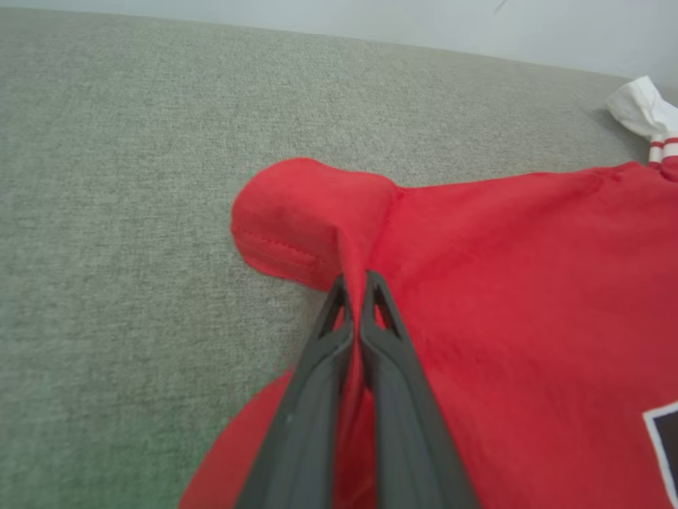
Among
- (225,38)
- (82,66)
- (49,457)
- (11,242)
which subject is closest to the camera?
(49,457)

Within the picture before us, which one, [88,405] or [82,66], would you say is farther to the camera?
[82,66]

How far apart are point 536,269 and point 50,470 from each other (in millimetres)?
157

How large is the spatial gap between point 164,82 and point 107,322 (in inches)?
4.92

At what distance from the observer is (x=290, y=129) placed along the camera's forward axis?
0.552 feet

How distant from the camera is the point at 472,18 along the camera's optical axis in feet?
1.358

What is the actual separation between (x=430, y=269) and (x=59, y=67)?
0.631ft

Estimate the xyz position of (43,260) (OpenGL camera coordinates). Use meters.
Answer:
(-0.089, -0.002, -0.110)

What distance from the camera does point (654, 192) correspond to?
169mm

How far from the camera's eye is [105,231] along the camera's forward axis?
0.394ft

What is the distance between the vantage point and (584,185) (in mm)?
162

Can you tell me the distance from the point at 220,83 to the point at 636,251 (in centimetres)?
20.6

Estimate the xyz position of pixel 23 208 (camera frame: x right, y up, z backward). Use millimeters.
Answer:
(-104, 15, -119)

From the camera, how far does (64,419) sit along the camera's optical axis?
9.0 centimetres

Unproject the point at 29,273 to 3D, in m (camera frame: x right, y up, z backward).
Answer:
(-0.091, -0.005, -0.108)

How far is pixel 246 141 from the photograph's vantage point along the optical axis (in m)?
0.157

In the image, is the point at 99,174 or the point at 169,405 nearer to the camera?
the point at 169,405

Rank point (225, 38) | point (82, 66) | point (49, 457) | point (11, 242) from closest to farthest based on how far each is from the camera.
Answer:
point (49, 457) < point (11, 242) < point (82, 66) < point (225, 38)

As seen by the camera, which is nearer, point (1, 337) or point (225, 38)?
point (1, 337)

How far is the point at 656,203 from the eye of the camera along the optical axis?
0.545 feet

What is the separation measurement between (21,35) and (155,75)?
0.080m

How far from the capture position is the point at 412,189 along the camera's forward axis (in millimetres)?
149

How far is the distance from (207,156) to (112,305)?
0.069 m
